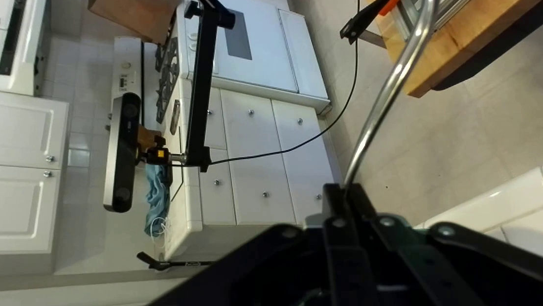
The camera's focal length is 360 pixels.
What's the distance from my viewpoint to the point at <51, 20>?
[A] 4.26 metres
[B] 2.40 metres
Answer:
B
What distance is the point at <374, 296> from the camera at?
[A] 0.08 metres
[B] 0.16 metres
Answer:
A
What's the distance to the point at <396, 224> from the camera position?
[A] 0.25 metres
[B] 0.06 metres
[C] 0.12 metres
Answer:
C
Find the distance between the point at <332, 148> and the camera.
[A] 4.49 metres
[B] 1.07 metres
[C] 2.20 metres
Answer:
C
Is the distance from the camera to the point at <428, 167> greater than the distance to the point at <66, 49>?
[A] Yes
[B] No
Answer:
B
